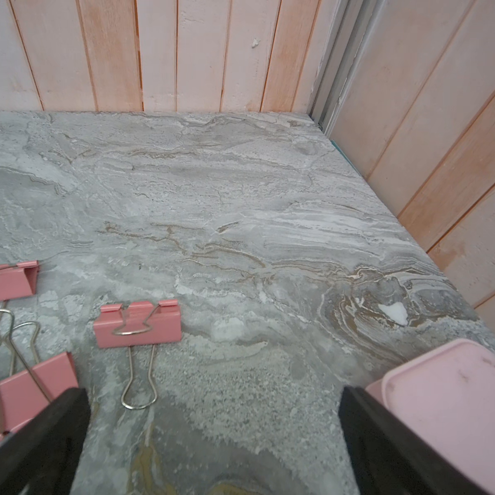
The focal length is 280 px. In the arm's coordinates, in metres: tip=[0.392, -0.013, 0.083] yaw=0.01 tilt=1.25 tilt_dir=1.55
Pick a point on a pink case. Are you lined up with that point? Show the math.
Pink case: at (487, 407)
Going straight down, the gripper lands at: (207, 449)
Gap right in the image: about 0.147 m
Gap up in the image: about 0.015 m
Image right, in the arm's axes = (cos(yaw), sin(yaw)) = (cos(0.01), sin(0.01)) = (1.000, 0.010)
Image up, in the arm's axes = (-sin(yaw), cos(yaw)) = (-0.010, 1.000)
Move = gap right * image right + gap up * image up = 0.147 * (1.000, 0.010) + 0.015 * (-0.010, 1.000) = (0.147, 0.016) m
Goal = tip + move = (0.392, -0.013) + (0.147, 0.016) = (0.539, 0.003) m
Length of the move = sqrt(0.147^2 + 0.016^2) = 0.148 m
Lined up (within 0.02 m)? 0.148 >= 0.02, so no
